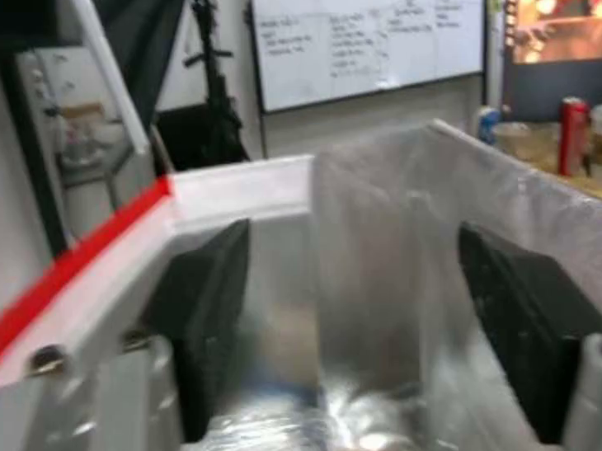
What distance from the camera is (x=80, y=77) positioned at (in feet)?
7.06

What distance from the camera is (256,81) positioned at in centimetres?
232.0

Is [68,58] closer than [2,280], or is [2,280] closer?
[2,280]

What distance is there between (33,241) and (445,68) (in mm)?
2323

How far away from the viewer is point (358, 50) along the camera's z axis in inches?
94.76

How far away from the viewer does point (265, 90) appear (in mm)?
2375

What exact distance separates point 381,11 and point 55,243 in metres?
1.95

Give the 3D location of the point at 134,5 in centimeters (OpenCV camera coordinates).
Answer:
(-42.6, -42.5, 105.3)

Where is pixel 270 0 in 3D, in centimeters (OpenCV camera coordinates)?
(-17.0, -94.0, 225.1)

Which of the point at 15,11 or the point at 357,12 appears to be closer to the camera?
the point at 15,11

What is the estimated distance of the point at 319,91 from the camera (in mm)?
2430

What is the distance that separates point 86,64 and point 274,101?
3.312 ft

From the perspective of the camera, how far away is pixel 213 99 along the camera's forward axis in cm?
171.0

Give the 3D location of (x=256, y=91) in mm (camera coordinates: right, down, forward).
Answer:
(-258, -583, 2350)

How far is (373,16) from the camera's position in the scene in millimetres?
2375

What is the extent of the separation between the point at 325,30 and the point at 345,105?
0.43 metres

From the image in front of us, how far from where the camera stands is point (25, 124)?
1109 millimetres

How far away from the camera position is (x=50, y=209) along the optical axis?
1.19 meters

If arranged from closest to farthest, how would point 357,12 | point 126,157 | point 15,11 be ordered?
point 15,11
point 126,157
point 357,12

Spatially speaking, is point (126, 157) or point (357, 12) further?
point (357, 12)

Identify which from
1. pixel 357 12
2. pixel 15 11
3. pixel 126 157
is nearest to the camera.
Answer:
pixel 15 11

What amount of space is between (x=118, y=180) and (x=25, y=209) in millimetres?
593

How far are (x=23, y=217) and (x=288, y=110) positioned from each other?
5.141 ft
